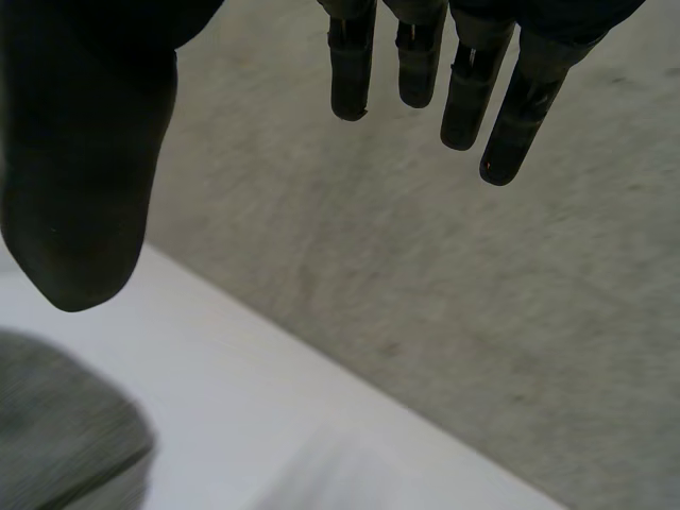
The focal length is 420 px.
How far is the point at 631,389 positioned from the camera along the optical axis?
56.9 centimetres

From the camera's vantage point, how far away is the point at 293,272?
0.74 m

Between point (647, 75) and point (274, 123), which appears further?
point (274, 123)

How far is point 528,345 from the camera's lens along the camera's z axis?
611 mm

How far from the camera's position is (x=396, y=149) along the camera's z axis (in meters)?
0.67

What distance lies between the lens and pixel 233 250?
0.78 m

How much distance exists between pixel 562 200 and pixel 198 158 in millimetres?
625

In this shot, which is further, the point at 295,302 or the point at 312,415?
the point at 295,302

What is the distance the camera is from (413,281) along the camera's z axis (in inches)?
26.18

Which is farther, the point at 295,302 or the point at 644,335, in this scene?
the point at 295,302

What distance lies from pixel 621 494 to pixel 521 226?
0.40 metres

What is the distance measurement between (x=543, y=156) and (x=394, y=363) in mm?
386

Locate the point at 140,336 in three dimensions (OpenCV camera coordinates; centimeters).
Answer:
(-27.0, 11.7, 57.6)

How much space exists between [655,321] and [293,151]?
1.944ft

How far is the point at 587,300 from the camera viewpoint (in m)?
0.58

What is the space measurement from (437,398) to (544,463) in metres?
0.17

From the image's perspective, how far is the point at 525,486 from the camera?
0.61 m

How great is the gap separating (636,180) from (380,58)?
0.41 metres

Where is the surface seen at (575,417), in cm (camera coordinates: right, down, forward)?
(34.3, 23.8, 59.5)

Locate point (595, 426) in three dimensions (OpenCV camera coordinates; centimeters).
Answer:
(36.7, 24.8, 58.6)

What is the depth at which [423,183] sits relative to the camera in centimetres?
65.3
